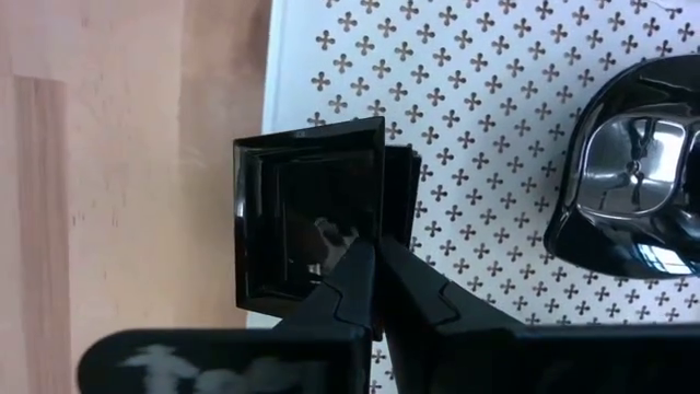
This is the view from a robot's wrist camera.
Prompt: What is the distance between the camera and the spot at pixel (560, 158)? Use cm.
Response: approx. 15.6 cm

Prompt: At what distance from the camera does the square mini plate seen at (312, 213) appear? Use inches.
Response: approx. 5.1 in

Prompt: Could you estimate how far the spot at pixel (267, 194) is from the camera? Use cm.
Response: approx. 13.4 cm

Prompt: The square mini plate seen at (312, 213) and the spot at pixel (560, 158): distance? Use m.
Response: approx. 0.112 m

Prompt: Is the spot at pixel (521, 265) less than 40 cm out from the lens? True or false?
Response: true

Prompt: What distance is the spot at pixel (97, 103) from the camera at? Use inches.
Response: approx. 5.5 in

